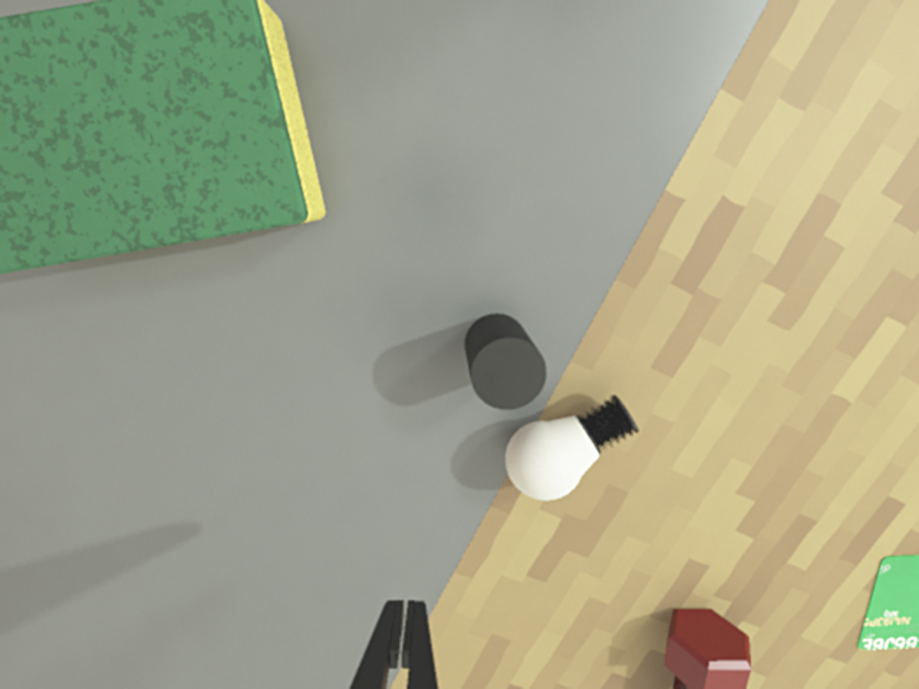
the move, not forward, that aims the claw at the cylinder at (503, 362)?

3 cm to the right, 4 cm up

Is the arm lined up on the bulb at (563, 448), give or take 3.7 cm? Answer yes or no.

No

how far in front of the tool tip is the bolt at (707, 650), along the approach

Around 6 cm

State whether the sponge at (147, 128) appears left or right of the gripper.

Left

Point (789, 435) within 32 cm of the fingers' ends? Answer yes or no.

Yes

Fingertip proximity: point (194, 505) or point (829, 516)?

Point (194, 505)

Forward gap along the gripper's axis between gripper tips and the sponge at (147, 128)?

Around 5 cm

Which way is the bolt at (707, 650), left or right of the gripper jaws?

Right

